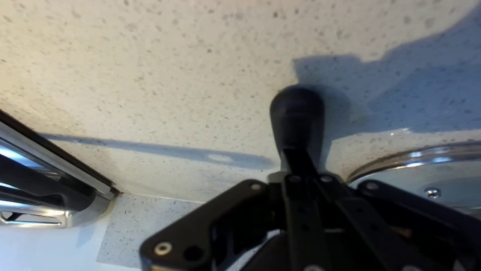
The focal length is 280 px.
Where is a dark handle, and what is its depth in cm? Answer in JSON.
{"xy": [296, 104], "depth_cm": 14.1}
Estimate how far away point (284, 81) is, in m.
0.138
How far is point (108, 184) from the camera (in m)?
0.370
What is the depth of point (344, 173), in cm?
23.6
